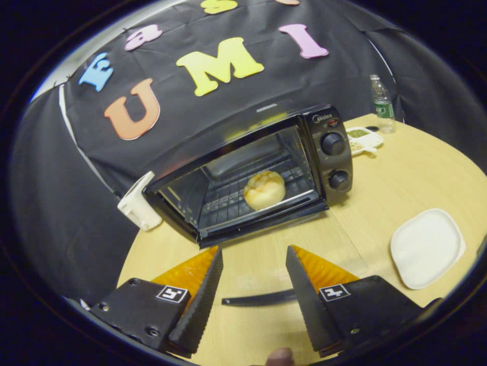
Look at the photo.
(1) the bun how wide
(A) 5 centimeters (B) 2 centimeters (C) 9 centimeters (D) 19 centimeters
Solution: (C) 9 centimeters
